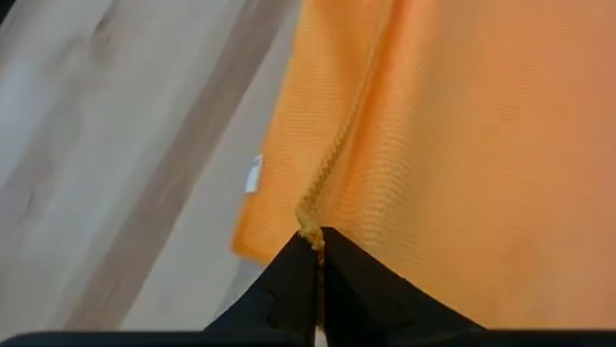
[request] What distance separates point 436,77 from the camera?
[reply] I'd estimate 18.9 centimeters.
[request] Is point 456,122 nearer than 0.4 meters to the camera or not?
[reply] yes
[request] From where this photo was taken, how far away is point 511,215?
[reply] Point 511,215 sits about 17.2 centimeters away.
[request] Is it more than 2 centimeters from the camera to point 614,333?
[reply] yes
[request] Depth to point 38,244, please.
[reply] Looks like 23.8 centimeters.
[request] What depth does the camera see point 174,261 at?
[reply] Looks like 21.3 centimeters.
